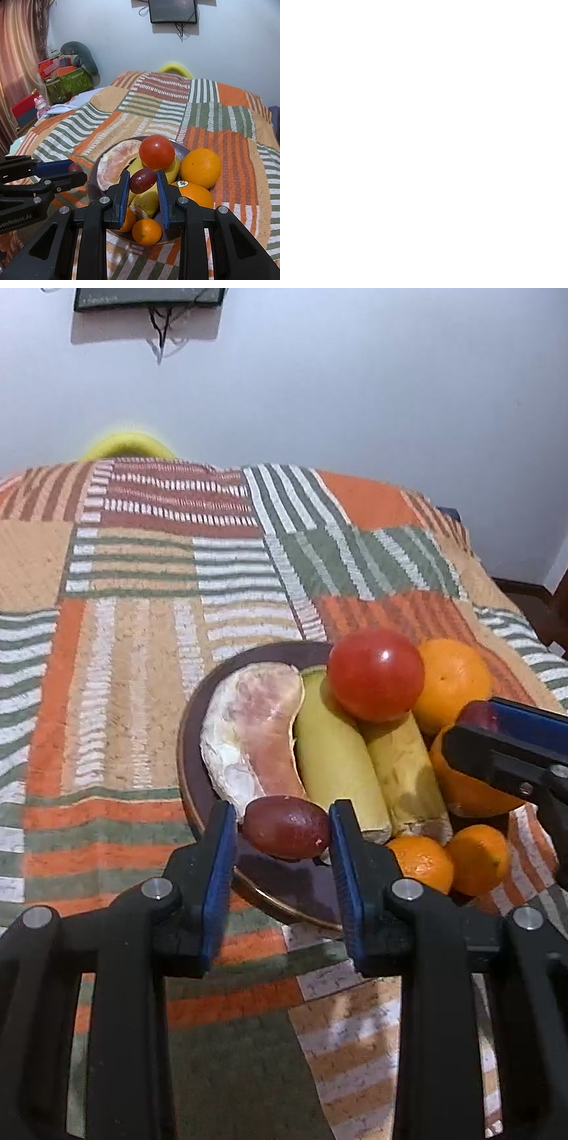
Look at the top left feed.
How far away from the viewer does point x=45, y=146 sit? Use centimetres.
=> 27.3
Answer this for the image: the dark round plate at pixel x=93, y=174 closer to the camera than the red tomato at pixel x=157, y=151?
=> no
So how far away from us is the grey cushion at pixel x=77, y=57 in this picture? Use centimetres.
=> 115.6
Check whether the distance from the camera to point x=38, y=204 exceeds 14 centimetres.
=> no
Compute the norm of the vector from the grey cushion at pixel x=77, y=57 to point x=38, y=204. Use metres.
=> 1.581
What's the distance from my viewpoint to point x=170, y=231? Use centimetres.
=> 13.8
